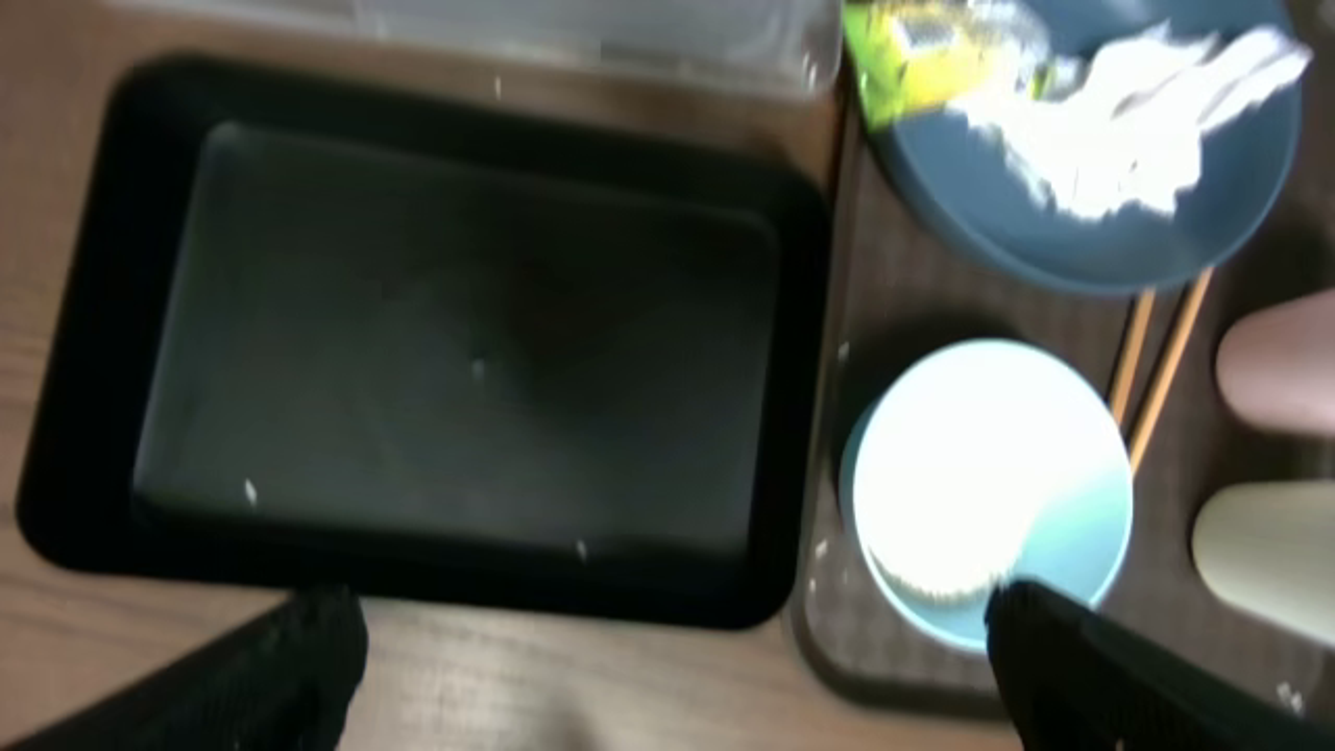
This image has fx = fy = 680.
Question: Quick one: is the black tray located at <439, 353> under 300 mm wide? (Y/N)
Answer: Y.

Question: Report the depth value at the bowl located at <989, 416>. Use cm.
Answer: 31.2 cm.

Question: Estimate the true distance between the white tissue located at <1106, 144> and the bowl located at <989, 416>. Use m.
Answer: 0.136 m.

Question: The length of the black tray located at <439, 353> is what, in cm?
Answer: 27.6 cm.

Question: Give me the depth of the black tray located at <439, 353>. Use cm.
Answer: 28.5 cm.

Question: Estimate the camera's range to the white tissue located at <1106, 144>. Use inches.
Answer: 12.2 in.

